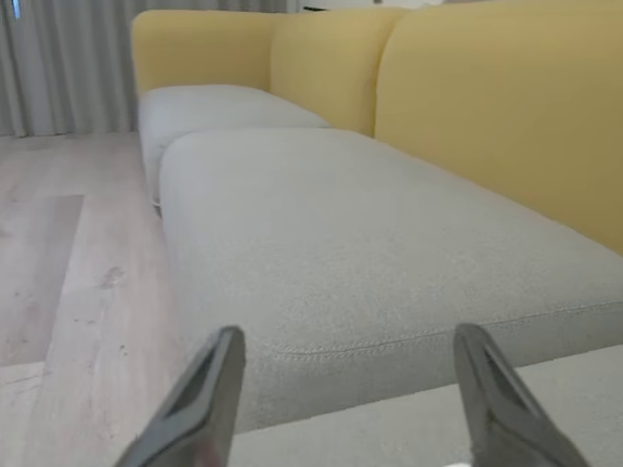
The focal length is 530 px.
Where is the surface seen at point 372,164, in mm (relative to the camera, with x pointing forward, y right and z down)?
(1026, 116, -130)

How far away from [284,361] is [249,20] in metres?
2.359

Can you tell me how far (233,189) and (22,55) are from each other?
2.753 metres

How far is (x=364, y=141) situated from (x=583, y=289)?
2.663 ft

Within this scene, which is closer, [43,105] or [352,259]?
[352,259]

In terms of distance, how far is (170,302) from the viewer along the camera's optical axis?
128.0 centimetres

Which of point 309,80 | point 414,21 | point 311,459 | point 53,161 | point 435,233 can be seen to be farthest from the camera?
point 53,161

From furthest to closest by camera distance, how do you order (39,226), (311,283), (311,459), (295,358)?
(39,226)
(311,283)
(295,358)
(311,459)

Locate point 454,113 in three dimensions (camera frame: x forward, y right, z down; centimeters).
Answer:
(115.9, 30.7, -25.7)

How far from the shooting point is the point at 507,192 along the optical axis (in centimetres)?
98.7

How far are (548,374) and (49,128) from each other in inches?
132.34

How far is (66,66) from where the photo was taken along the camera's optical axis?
3147mm

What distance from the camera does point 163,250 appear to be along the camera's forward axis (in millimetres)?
1581

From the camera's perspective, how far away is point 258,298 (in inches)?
22.02

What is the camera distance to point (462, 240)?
66.1 centimetres

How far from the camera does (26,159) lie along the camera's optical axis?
8.608ft

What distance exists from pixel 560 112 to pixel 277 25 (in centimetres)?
189.9

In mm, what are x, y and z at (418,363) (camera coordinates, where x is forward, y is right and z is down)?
(497, 103, 126)

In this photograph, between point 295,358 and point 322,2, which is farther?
point 322,2

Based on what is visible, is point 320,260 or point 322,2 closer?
point 320,260

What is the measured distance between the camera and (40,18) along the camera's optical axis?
3.045m

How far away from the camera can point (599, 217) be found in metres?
0.775

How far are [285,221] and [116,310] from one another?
2.240 feet
